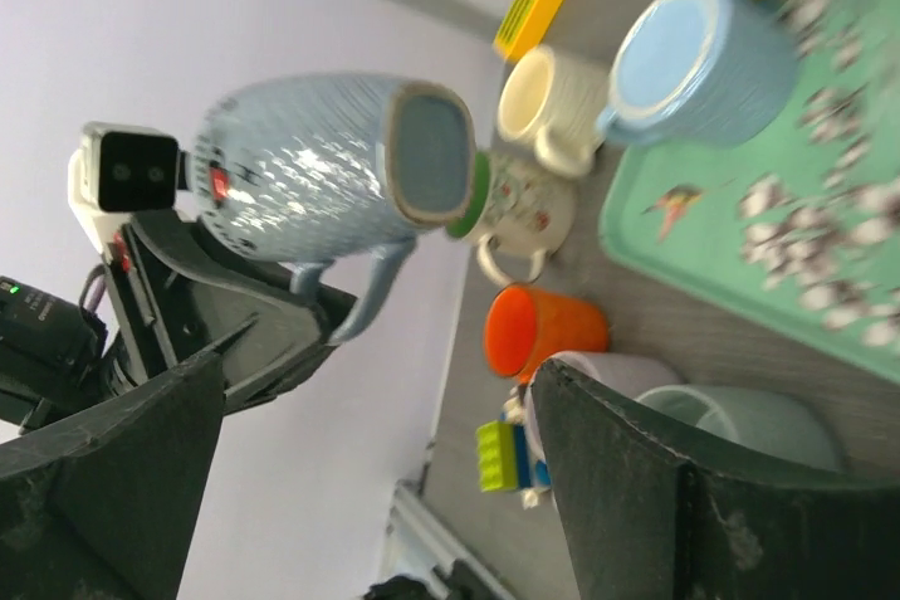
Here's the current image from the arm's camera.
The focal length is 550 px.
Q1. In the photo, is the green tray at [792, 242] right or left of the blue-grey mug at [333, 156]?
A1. right

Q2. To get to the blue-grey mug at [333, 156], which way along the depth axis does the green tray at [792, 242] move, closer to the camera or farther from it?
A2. closer

